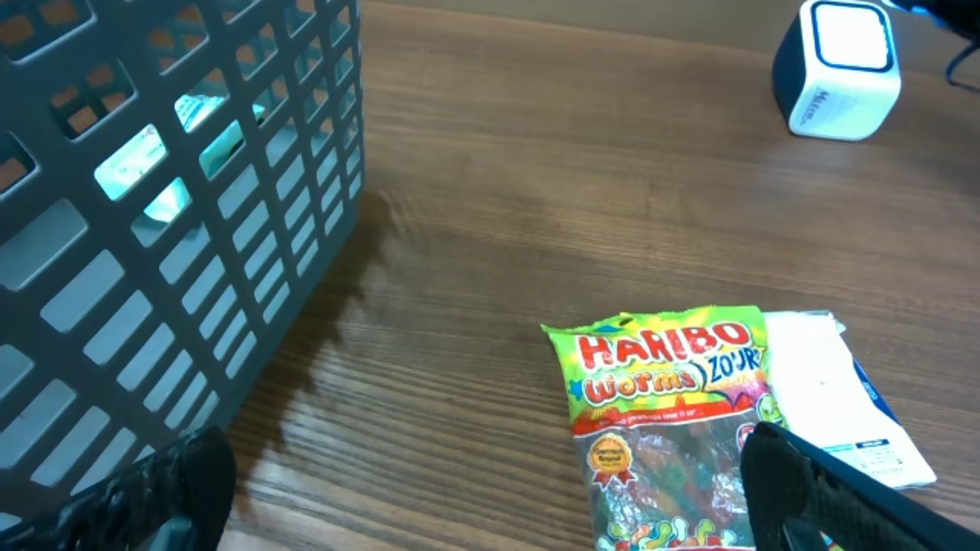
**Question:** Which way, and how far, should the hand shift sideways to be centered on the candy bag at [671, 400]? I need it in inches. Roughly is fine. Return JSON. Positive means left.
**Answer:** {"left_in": -4}

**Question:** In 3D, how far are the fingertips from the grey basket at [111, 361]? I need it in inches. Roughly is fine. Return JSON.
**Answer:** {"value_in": 6}

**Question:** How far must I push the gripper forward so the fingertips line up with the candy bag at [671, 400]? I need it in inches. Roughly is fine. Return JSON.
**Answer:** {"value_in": 6}

